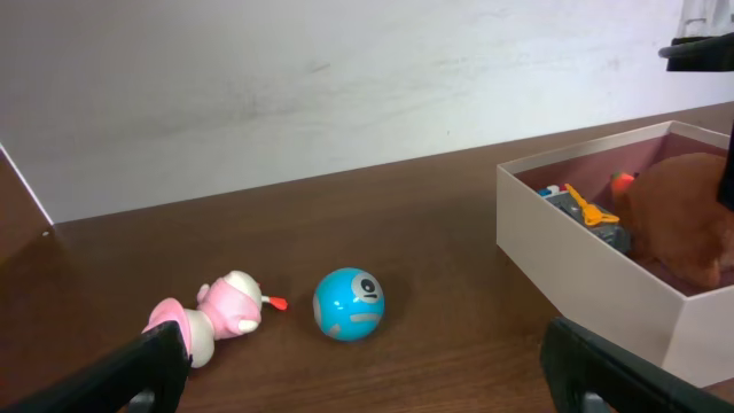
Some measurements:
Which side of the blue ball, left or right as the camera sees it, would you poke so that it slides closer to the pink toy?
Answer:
Right
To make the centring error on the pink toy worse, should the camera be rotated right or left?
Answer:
Right
